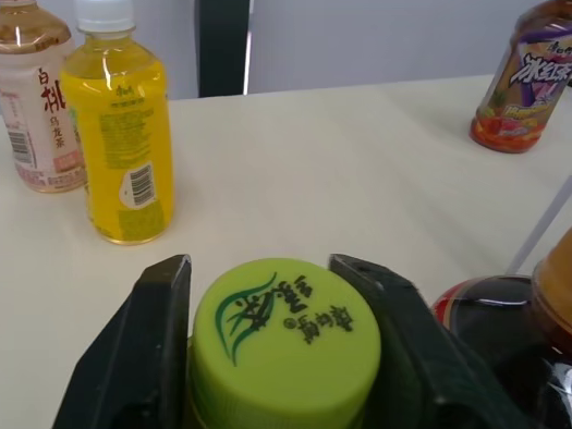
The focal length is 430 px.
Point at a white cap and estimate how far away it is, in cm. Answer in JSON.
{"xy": [104, 7], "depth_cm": 22.3}
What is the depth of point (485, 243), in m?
0.321
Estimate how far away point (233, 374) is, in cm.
6.4
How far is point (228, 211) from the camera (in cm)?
34.0
